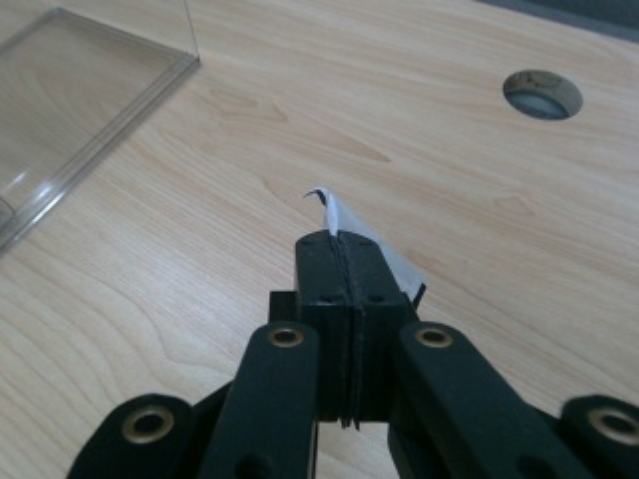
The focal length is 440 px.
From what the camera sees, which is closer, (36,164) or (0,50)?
(36,164)

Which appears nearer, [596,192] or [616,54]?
[596,192]

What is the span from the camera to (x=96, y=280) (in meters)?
0.218

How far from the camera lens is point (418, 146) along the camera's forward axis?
267 mm

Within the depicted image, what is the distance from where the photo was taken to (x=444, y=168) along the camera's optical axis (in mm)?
259

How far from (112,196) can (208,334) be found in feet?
0.350

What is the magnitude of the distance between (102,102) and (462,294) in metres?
0.259

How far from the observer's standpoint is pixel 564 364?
0.199 m

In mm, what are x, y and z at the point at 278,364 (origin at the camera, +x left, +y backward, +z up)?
(6, -66, -19)

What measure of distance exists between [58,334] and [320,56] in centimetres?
24.5

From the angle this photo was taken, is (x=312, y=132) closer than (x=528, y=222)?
No

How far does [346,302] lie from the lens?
0.083 m

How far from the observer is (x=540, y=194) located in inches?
9.81

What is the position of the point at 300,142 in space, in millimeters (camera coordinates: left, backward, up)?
(12, -269, 60)

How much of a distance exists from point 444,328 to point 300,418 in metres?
0.033

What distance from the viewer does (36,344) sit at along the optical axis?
20.0cm

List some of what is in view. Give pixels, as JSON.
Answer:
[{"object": "white packet", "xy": [400, 268]}]

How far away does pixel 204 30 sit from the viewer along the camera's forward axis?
12.98 inches
